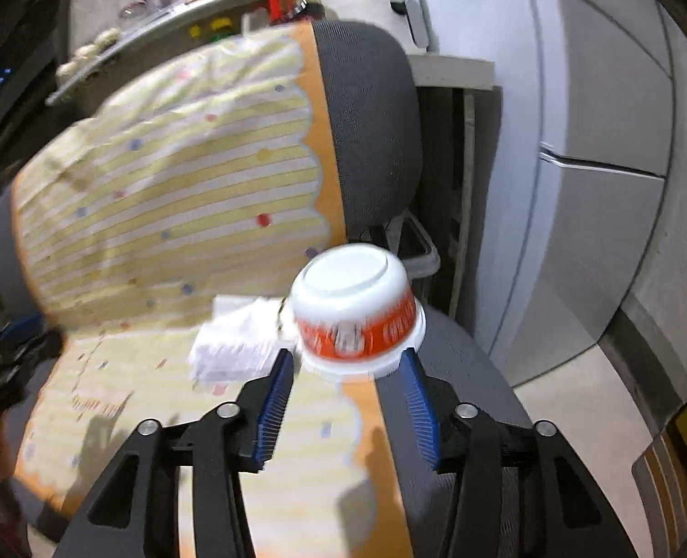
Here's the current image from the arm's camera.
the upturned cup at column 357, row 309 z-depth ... 23 cm.
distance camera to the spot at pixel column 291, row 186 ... 28 cm.
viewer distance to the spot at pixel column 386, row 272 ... 25 cm.
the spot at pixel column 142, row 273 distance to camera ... 30 cm.
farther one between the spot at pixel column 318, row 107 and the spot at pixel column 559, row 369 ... The spot at pixel column 559, row 369.
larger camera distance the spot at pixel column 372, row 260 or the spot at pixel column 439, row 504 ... The spot at pixel column 372, row 260.
